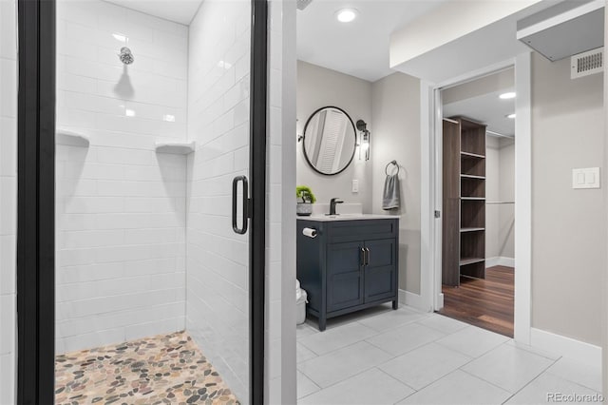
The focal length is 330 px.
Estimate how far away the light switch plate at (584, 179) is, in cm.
205.1
